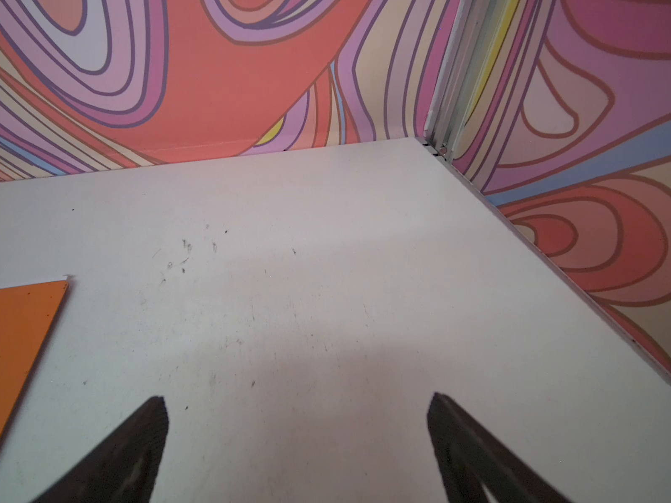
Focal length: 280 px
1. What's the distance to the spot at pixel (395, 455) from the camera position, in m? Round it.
0.15 m
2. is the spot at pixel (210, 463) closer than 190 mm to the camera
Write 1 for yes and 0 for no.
1
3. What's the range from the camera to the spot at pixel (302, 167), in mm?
349 mm
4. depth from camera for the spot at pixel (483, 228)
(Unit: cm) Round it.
29 cm
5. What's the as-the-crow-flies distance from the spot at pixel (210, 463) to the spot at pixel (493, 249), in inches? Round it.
10 in
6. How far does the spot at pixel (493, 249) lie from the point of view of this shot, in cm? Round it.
27 cm
